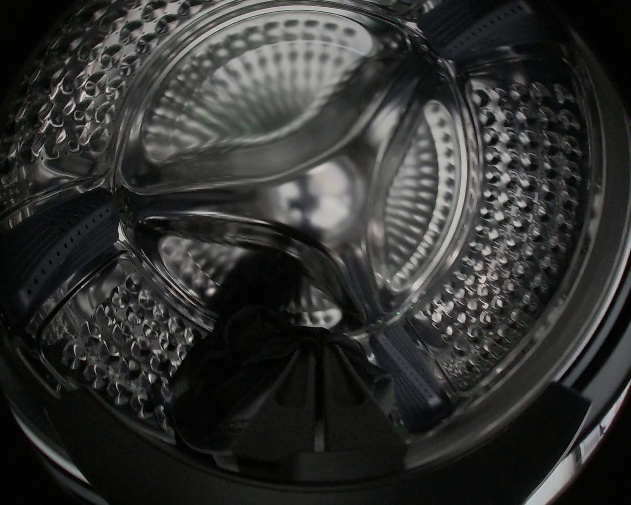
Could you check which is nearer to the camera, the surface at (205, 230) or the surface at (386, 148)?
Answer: That would be the surface at (386, 148).
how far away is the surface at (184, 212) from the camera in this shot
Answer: 0.149 m from the camera.
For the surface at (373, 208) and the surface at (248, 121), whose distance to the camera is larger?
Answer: The surface at (373, 208).
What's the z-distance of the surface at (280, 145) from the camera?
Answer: 0.130 m from the camera.
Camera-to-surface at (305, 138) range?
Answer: Its depth is about 0.128 m.
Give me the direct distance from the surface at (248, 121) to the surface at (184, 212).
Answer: Approximately 0.110 m.
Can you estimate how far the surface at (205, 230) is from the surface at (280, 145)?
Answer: Best guess: 0.116 m.
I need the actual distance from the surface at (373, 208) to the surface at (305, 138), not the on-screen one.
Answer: Just about 0.092 m.
